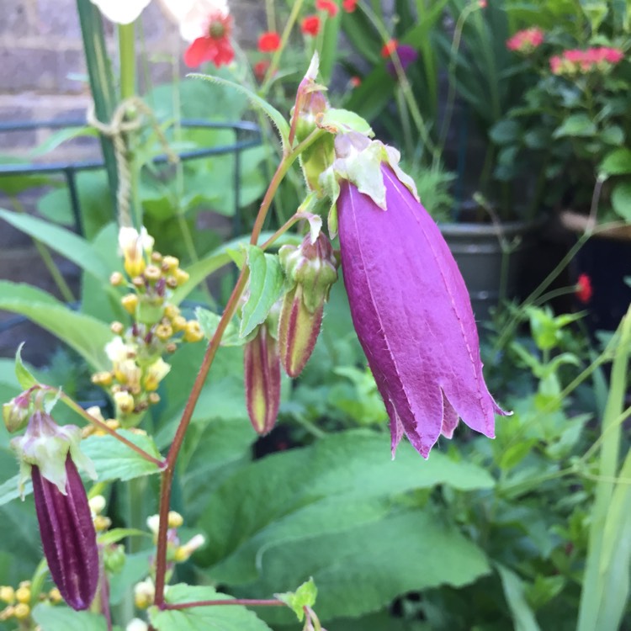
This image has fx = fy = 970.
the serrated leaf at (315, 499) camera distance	305mm
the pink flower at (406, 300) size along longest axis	61mm
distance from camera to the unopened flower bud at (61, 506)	203mm
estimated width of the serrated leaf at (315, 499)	45mm
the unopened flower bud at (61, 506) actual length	43mm
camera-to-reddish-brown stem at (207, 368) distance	207mm
